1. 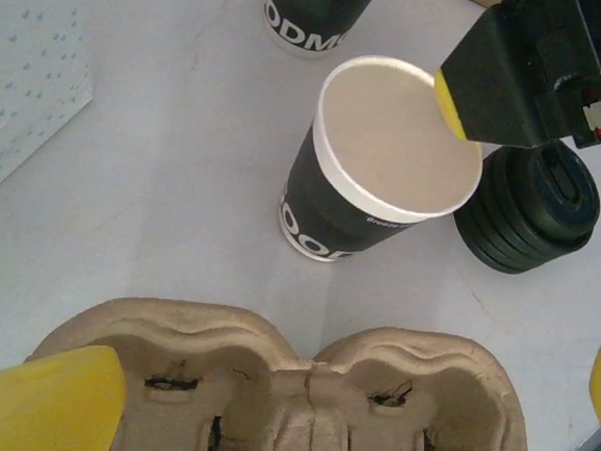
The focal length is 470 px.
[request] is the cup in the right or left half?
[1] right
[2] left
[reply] [1]
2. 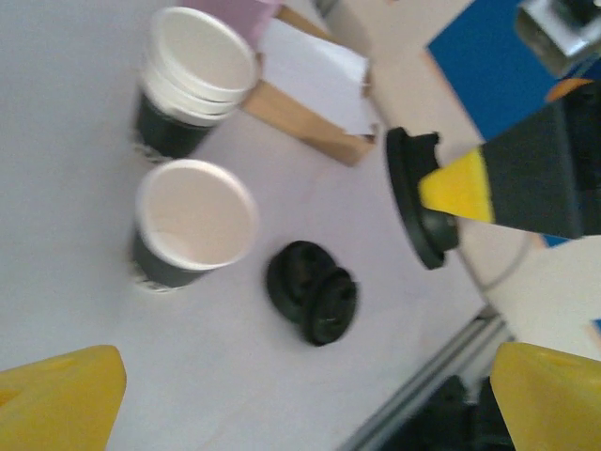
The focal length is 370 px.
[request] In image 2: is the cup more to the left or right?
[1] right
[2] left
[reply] [2]
